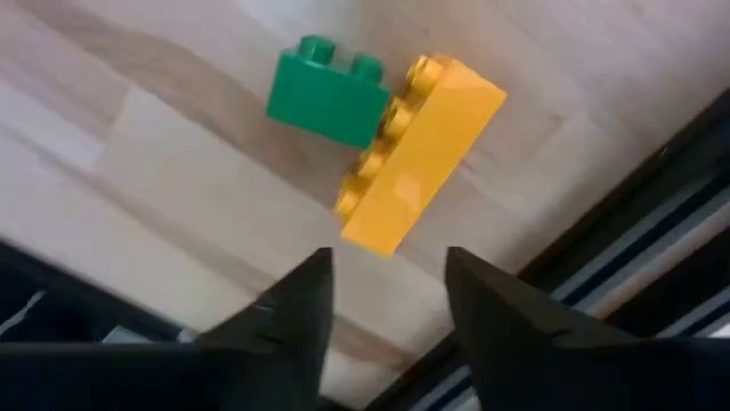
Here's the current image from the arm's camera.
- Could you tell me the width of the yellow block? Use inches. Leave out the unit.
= 1.0
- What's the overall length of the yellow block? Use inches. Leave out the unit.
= 2.6
